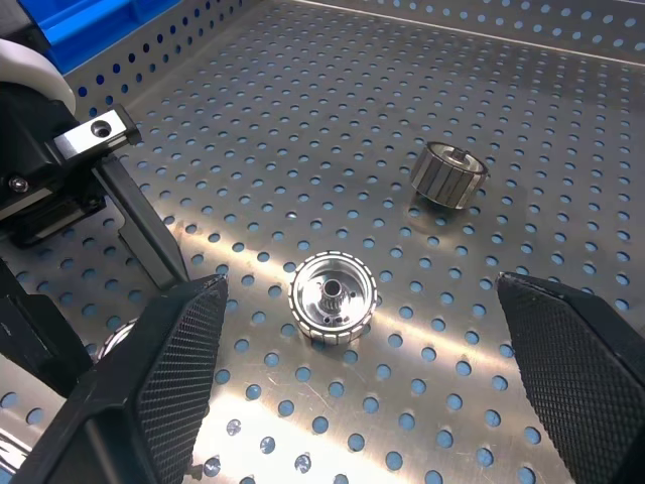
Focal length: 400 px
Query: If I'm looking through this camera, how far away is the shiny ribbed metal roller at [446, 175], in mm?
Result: I'd estimate 258 millimeters.
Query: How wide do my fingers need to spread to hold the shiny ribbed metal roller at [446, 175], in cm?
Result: It's about 4 centimeters across.
